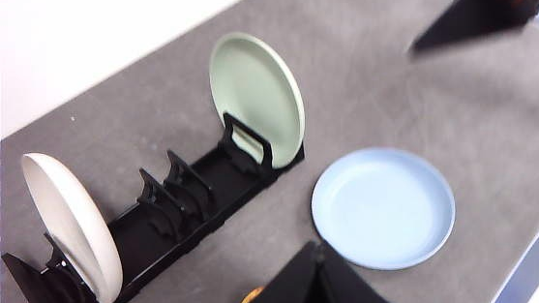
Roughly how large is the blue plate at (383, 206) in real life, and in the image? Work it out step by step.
True span ≈ 19.8 cm
Edges: (312, 209), (454, 209)
Span in pixels = 454 − 312 = 142 px
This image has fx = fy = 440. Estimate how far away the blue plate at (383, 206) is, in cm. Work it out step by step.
Distance from the camera = focal length × true span / span in pixels = 440 × 19.8 / 142 = 61.4 cm
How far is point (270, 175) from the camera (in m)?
0.664
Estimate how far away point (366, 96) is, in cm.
79.2
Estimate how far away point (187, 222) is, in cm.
61.5
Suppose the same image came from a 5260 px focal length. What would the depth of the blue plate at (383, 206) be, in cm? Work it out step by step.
Distance from the camera = focal length × true span / span in pixels = 5260 × 19.8 / 142 = 733.4 cm
